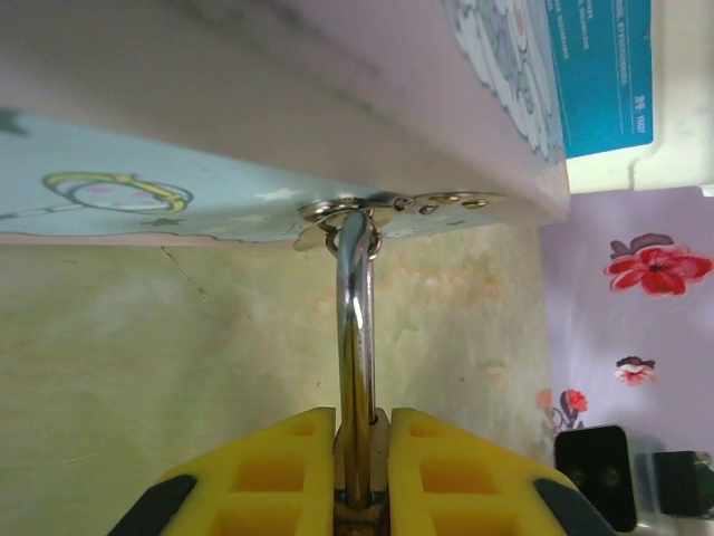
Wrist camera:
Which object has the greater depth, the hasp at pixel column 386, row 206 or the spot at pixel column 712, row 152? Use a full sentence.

When the hasp at pixel column 386, row 206 and the spot at pixel column 712, row 152 are compared by camera distance, the farther is the spot at pixel column 712, row 152.

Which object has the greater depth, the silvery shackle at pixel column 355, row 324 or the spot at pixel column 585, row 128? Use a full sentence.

When the silvery shackle at pixel column 355, row 324 and the spot at pixel column 585, row 128 are compared by camera distance, the farther is the spot at pixel column 585, row 128.

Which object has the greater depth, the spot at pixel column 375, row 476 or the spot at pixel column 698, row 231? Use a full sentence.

When the spot at pixel column 375, row 476 and the spot at pixel column 698, row 231 are compared by camera distance, the farther is the spot at pixel column 698, row 231.

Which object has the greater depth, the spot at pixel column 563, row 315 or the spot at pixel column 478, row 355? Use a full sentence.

When the spot at pixel column 563, row 315 and the spot at pixel column 478, row 355 are compared by camera distance, the farther is the spot at pixel column 563, row 315.

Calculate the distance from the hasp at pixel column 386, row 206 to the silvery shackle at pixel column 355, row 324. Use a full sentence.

The actual distance between the hasp at pixel column 386, row 206 and the silvery shackle at pixel column 355, row 324 is close to 23 mm.

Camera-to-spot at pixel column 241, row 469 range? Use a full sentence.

The camera sees the spot at pixel column 241, row 469 at a depth of 69 mm.

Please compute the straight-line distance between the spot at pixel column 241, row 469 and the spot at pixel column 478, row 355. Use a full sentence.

The Euclidean distance from the spot at pixel column 241, row 469 to the spot at pixel column 478, row 355 measures 249 mm.

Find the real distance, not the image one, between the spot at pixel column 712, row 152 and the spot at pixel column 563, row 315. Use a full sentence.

The direct distance between the spot at pixel column 712, row 152 and the spot at pixel column 563, row 315 works out to 371 mm.

